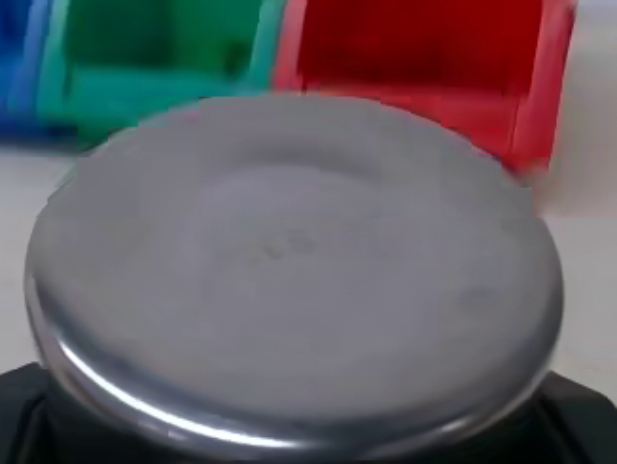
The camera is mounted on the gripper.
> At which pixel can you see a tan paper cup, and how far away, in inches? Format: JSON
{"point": null, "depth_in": null}
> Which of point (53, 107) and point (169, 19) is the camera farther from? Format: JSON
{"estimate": "point (169, 19)"}
